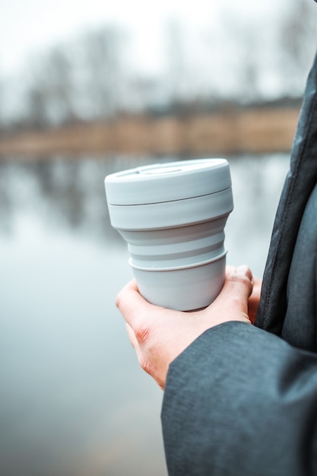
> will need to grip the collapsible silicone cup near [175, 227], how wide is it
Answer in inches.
3.2 in
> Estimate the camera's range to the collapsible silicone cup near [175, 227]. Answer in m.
0.568 m
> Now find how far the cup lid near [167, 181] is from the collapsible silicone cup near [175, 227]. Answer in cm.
3.6 cm
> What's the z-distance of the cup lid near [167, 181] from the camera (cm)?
55.6 cm
